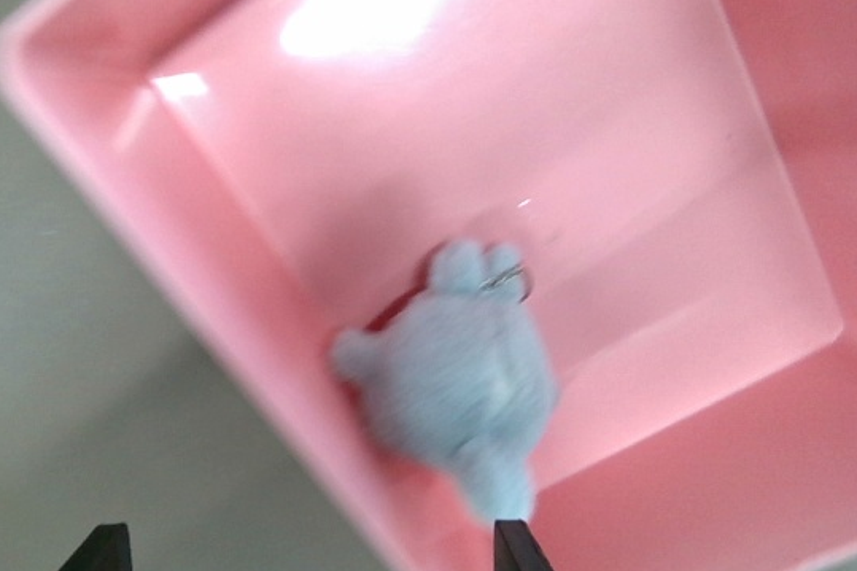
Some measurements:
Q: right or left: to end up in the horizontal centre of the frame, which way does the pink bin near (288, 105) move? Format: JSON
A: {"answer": "right"}
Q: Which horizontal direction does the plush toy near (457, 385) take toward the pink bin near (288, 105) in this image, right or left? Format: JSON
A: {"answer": "left"}
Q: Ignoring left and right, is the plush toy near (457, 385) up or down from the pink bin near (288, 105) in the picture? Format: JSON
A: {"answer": "down"}
